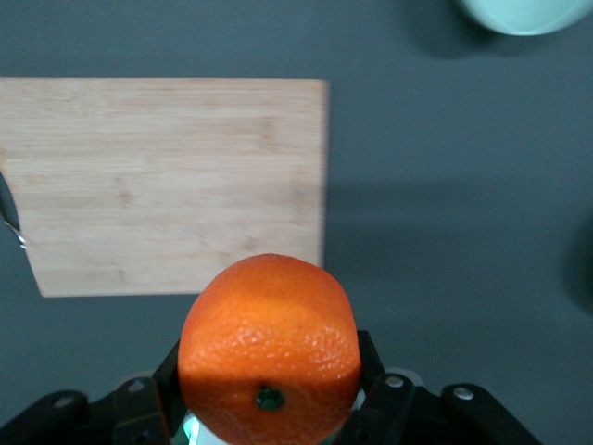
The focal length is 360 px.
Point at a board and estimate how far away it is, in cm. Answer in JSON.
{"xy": [168, 181], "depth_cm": 37.8}
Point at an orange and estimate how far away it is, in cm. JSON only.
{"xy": [269, 350], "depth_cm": 11.4}
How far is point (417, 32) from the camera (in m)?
0.351
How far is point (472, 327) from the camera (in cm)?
49.9
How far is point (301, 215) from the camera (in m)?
0.404
